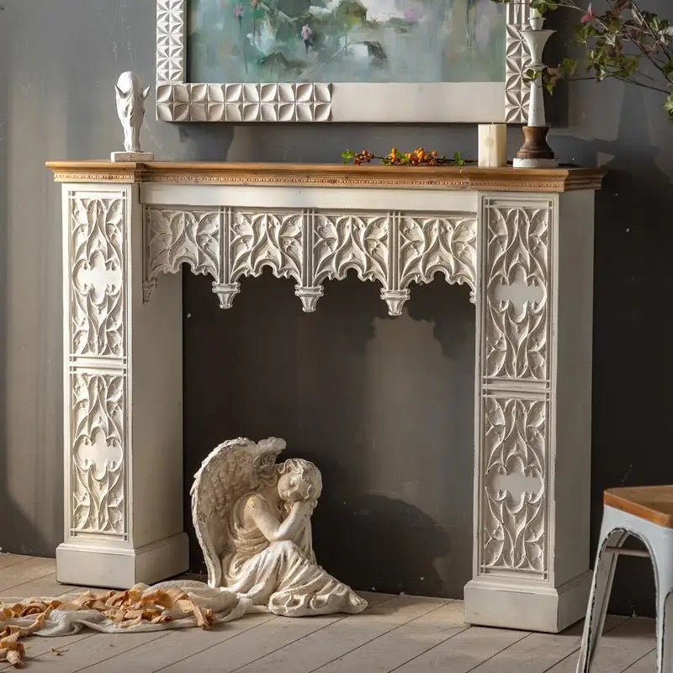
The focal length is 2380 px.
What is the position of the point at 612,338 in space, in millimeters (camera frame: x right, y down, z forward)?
(846, 6, 7293)

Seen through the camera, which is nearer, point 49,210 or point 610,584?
point 610,584

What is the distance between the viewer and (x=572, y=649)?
22.3 feet

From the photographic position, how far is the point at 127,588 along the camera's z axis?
7806mm

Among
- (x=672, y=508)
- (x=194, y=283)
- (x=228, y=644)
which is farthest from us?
(x=194, y=283)

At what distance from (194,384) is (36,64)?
1.24 m

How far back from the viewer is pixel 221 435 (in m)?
8.13

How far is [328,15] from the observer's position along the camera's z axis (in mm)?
7566

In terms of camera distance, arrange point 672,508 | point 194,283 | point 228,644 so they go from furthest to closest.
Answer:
1. point 194,283
2. point 228,644
3. point 672,508

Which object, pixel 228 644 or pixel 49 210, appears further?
pixel 49 210

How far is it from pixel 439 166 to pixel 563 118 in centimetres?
46

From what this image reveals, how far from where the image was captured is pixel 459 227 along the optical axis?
23.2 feet

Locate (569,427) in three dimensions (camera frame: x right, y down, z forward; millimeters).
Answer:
(691, 271, 7078)

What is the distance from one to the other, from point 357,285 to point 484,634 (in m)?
1.32

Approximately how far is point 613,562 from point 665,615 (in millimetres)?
593

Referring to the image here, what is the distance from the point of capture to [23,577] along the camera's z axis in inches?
318

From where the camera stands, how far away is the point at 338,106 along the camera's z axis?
7592mm

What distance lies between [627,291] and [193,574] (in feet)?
6.39

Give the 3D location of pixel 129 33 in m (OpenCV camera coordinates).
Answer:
(-0.70, -1.02, 8.03)

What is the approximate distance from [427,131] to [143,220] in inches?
37.9

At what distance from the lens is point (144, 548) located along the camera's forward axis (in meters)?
7.86

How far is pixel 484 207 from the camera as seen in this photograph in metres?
6.94
